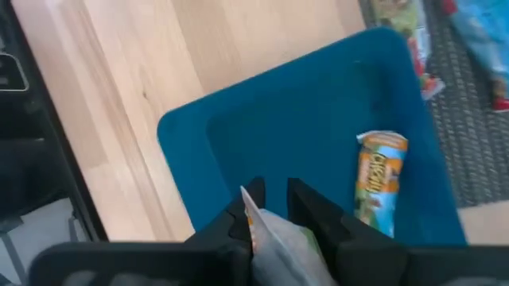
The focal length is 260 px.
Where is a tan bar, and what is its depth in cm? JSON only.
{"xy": [376, 181], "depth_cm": 21.1}
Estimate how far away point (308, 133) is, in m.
0.242
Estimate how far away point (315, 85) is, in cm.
23.4
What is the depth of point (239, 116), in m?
0.256
